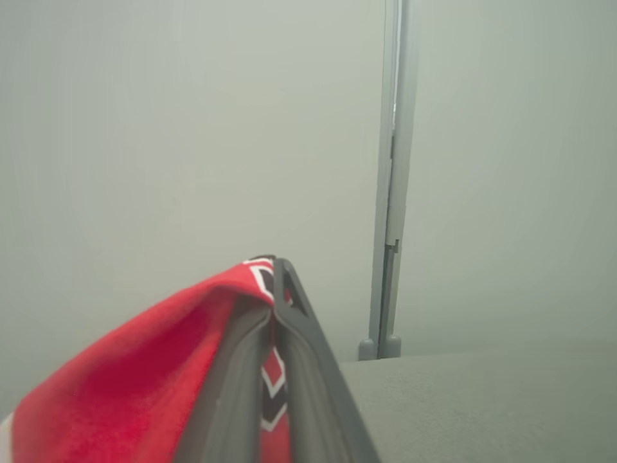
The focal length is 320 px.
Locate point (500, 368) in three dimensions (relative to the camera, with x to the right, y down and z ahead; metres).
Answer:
(0.304, 0.218, 0.513)

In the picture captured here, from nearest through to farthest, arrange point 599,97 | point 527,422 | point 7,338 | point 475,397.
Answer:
1. point 527,422
2. point 475,397
3. point 7,338
4. point 599,97

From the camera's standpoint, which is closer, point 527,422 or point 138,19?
point 527,422

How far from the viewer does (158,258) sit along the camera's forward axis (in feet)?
2.160

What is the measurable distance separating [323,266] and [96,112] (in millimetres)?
572

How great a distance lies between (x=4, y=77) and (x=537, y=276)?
1296mm

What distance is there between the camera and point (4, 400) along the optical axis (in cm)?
63.6

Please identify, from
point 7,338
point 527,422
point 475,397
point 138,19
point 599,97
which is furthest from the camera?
point 599,97

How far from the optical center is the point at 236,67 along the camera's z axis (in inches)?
24.42

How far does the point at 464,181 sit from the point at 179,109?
25.84 inches

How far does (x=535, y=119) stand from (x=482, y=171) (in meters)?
0.170

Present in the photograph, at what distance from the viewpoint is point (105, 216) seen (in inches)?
24.17

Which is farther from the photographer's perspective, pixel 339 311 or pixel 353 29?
pixel 339 311

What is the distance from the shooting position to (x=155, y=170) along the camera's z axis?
0.621 metres

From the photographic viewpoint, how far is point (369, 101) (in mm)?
698

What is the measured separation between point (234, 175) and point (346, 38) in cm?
35.7

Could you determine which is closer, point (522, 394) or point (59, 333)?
point (522, 394)

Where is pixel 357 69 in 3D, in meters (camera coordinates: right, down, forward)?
(0.100, -0.336, 0.677)

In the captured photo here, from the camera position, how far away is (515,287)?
0.885 meters

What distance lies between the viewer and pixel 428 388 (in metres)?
0.459

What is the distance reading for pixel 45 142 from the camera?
0.558 metres

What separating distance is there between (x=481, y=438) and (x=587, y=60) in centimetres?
88.3

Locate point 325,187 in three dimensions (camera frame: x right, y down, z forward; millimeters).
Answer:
(36, -97, 716)
